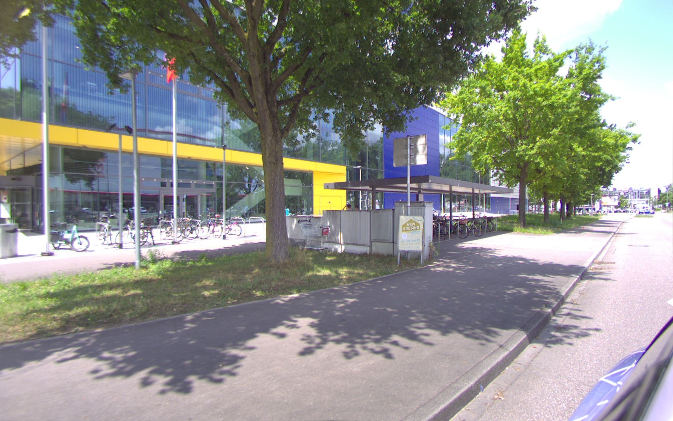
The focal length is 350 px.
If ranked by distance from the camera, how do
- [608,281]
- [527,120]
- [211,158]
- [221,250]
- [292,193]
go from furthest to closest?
[292,193], [527,120], [211,158], [221,250], [608,281]

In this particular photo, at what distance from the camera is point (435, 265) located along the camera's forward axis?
852 centimetres

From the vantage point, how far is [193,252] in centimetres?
1141

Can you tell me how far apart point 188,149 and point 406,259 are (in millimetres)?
17660

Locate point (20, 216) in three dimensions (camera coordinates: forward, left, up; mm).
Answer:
(20066, 17992, -535)

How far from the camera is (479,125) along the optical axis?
2587 cm

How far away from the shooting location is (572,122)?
24.3 m

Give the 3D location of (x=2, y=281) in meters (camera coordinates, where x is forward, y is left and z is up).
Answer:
(7.25, 6.87, -1.50)

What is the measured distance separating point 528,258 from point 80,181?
36994 millimetres

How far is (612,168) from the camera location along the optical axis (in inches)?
1585

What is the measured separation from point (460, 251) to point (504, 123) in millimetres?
15340

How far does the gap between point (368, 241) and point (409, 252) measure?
1.92 m

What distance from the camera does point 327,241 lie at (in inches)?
475

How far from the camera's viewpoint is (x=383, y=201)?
40679mm

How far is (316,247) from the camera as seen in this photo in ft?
40.8

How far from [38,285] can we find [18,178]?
1605 cm

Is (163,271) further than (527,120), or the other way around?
(527,120)

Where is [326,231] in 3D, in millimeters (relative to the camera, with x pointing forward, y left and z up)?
(11664, 187, -794)

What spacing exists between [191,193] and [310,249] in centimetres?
1423

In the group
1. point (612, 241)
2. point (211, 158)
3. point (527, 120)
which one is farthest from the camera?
point (527, 120)

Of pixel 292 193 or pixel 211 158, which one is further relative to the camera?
pixel 292 193

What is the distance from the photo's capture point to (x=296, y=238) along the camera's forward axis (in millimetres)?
13099

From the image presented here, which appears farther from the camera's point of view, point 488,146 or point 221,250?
point 488,146
